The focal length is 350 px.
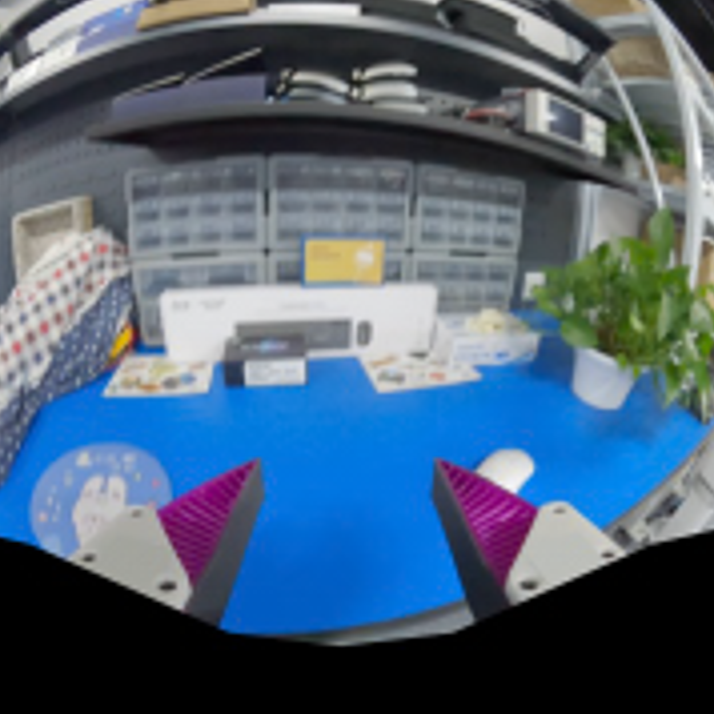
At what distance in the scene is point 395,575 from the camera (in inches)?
11.41

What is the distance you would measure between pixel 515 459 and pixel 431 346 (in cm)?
36.5

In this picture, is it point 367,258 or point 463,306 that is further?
point 463,306

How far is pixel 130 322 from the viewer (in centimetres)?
61.3

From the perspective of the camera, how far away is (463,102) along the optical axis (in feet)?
2.254

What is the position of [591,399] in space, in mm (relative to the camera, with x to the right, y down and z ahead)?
(439, 88, 545)

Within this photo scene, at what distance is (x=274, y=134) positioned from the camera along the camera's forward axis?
65.2 cm

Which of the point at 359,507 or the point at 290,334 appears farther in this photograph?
the point at 290,334

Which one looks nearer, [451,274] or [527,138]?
[527,138]

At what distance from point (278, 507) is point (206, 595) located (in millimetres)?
309

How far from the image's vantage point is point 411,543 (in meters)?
0.325

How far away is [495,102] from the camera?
1.739 ft

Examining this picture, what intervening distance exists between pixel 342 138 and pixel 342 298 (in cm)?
39.1

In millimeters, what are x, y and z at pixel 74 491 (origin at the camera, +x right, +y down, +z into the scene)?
(-349, 181, 303)

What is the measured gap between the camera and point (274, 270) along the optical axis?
64.8 cm

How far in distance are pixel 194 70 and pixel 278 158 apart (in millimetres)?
371

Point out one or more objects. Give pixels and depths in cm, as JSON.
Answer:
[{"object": "potted plant", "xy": [635, 302], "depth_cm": 40.4}, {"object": "white mouse", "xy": [503, 471], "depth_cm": 37.2}]

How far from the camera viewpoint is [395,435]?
488 mm
